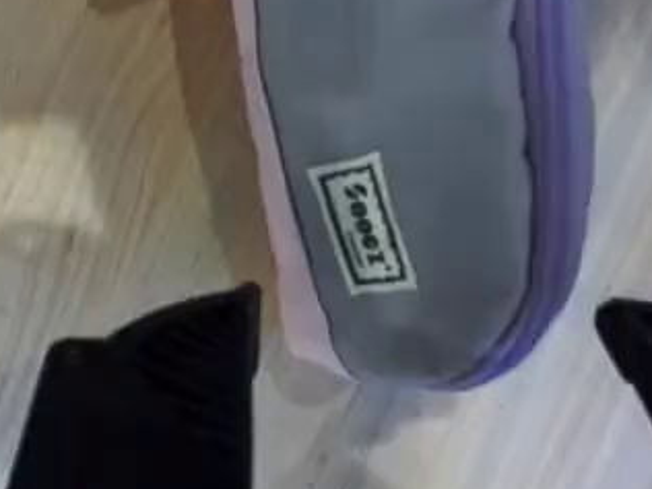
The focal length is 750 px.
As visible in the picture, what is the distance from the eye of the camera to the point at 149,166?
0.239 m

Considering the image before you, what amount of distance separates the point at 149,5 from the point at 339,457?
0.560ft

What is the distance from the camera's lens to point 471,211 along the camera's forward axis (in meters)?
0.190

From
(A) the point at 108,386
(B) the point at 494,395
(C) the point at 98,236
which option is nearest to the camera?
(A) the point at 108,386

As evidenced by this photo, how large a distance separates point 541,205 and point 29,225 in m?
0.150

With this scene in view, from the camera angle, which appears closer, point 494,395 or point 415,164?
point 415,164

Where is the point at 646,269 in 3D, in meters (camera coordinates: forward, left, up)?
(0.318, -0.130, -0.010)

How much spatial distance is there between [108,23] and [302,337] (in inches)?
4.63

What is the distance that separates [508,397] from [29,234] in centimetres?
19.1

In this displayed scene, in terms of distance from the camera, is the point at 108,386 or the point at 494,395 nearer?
the point at 108,386

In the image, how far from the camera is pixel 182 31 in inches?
9.35

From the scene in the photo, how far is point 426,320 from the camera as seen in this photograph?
0.701 ft

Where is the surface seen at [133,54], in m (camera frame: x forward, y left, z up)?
(0.233, 0.060, 0.059)

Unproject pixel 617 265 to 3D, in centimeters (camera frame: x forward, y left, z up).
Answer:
(31.3, -11.6, -0.9)

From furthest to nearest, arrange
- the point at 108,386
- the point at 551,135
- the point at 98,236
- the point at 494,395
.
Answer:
the point at 494,395 → the point at 98,236 → the point at 551,135 → the point at 108,386

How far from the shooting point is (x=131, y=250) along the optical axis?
0.787 feet

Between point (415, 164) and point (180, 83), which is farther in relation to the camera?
point (180, 83)

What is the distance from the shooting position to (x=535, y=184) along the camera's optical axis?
180 millimetres

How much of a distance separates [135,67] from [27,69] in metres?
0.032

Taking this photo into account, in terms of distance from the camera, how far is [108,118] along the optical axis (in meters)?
0.232

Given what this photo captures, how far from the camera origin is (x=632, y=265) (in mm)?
315

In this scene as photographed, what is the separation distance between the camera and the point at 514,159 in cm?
17.9
